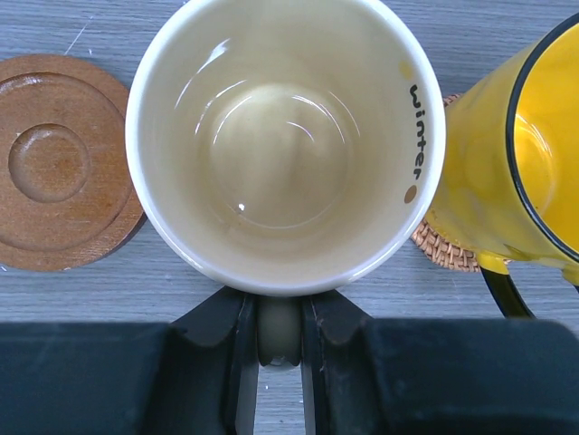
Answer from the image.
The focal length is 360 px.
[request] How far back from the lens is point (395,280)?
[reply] Approx. 19.9 cm.
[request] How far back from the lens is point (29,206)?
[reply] Approx. 17.9 cm.
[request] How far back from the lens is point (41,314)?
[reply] Approx. 18.6 cm.
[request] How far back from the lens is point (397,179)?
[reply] Approx. 10.6 cm.
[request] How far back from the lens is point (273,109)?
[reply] Approx. 14.6 cm.
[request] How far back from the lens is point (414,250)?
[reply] Approx. 20.0 cm.
